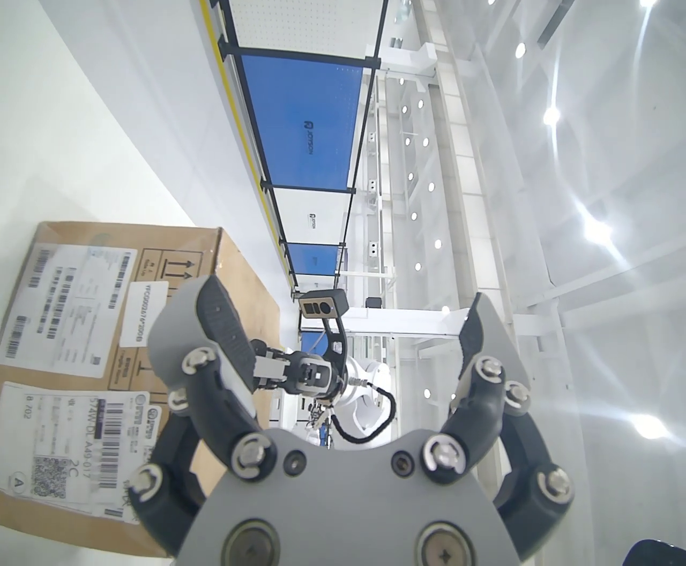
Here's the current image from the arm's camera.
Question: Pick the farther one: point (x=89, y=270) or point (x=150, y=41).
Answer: point (x=150, y=41)

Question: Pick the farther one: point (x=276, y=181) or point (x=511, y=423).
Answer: point (x=276, y=181)

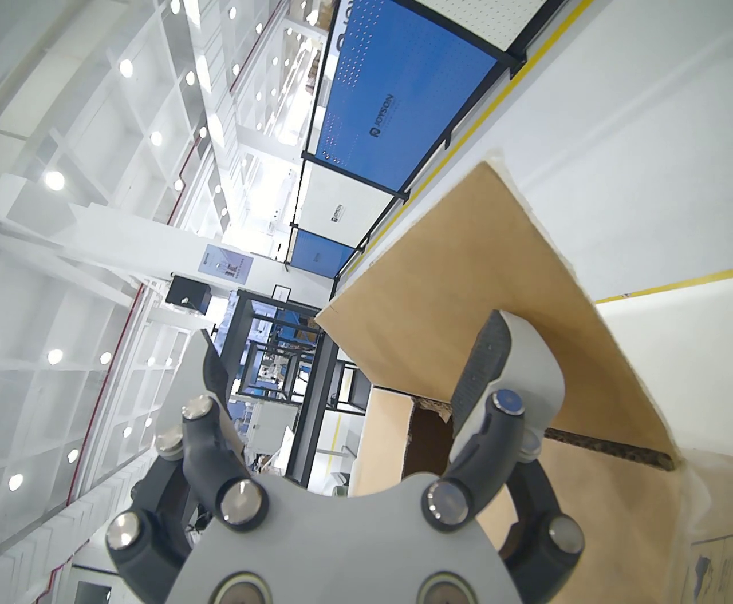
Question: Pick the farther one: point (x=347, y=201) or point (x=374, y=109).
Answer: point (x=347, y=201)

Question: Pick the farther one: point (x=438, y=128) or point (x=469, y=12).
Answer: point (x=438, y=128)

